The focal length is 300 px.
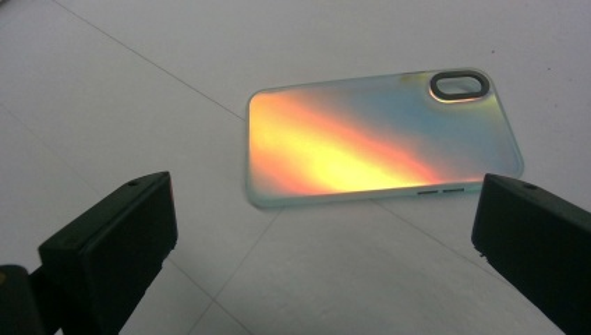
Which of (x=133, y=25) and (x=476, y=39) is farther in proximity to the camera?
(x=133, y=25)

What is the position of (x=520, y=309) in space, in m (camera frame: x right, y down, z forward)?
(0.106, 0.067, 0.141)

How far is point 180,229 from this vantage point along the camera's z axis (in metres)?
0.176

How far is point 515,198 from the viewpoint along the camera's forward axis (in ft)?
0.253

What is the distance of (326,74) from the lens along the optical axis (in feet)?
0.668

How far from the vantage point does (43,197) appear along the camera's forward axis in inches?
7.70

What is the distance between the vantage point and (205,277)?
6.49 inches

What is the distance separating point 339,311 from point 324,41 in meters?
0.173

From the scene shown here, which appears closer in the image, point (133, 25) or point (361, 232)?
point (361, 232)

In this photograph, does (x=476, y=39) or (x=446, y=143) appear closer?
(x=446, y=143)

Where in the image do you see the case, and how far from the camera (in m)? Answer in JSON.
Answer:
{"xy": [377, 140], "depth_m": 0.180}

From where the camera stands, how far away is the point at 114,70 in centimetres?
22.8

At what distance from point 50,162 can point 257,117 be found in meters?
0.145

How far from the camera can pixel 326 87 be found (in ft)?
0.650

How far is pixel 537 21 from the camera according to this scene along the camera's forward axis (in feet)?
0.651

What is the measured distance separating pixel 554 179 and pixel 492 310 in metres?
0.078

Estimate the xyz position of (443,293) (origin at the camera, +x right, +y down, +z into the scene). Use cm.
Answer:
(7.3, 6.2, 14.7)

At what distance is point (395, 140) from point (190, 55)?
0.160 metres
